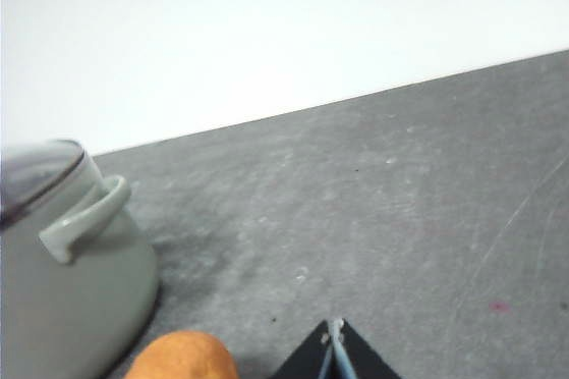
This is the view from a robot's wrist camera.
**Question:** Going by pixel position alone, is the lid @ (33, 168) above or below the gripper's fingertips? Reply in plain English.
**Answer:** In the image, the lid @ (33, 168) is above the gripper's fingertips.

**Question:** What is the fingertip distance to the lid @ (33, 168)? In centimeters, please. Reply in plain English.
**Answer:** The straight-line distance between the gripper tips and the lid @ (33, 168) is 39.4 centimeters.

